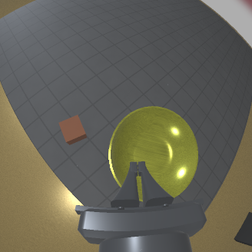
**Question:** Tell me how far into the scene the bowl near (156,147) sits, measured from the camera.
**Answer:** 0.274 metres

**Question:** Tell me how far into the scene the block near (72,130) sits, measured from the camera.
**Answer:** 0.218 metres

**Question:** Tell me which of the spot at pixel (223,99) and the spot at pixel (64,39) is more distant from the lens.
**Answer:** The spot at pixel (223,99)

